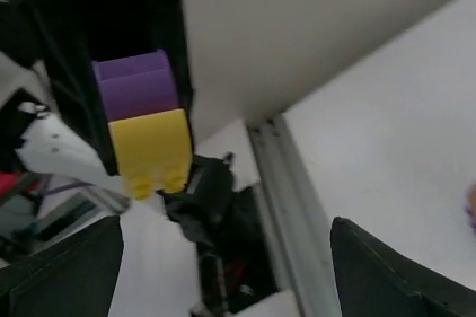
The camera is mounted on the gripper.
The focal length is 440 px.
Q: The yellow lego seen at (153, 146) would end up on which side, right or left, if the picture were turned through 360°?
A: Left
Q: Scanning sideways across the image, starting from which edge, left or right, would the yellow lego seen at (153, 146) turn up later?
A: Right
